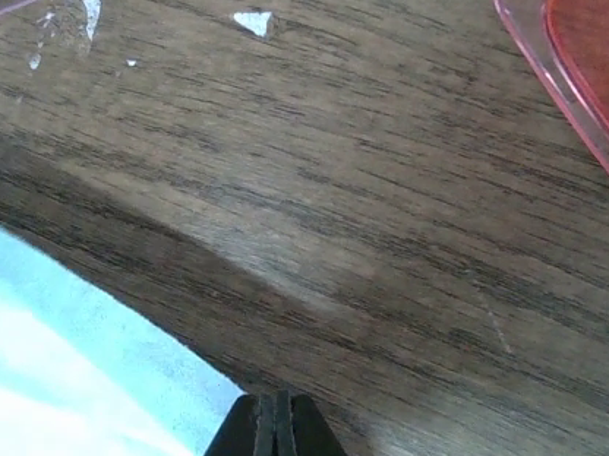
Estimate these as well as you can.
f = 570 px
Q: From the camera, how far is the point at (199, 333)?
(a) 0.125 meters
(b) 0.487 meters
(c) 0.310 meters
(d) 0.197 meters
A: (a)
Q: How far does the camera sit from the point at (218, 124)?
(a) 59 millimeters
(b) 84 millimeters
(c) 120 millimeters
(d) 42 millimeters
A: (c)
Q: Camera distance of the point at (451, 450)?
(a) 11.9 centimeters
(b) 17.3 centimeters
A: (a)
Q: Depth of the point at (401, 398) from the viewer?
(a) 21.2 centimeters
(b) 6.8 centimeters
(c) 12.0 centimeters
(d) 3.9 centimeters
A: (c)
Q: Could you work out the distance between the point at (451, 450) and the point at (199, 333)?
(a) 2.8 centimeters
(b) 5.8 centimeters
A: (b)
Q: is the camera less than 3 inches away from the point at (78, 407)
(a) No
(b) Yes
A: (a)
